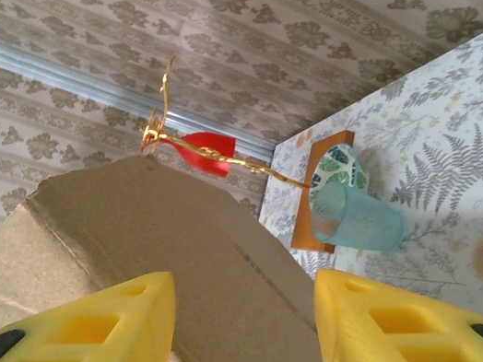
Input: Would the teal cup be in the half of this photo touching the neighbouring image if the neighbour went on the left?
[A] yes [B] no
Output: B
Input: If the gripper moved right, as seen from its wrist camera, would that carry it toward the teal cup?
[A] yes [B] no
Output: A
